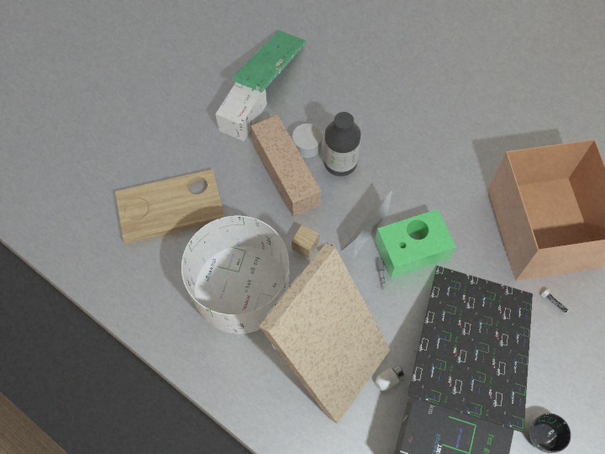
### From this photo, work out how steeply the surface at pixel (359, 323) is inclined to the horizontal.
Approx. 64°.

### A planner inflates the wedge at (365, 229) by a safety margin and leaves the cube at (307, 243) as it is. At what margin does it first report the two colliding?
Approx. 0.04 meters.

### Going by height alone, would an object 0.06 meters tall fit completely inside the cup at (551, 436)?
No.

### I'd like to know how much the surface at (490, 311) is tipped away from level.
Approx. 25°.

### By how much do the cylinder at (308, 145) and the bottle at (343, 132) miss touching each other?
Approx. 0.01 meters.

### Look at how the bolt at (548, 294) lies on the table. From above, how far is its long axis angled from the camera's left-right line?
Approx. 47°.

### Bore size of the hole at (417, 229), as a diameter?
Approx. 0.03 meters.

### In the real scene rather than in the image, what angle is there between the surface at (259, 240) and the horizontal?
Approx. 87°.

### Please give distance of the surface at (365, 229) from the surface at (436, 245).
Approx. 0.11 meters.

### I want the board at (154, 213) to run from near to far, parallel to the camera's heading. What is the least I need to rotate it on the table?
Approx. 76°.

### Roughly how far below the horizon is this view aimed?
Approx. 65°.

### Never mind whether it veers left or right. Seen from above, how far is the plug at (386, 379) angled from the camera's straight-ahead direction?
Approx. 58°.

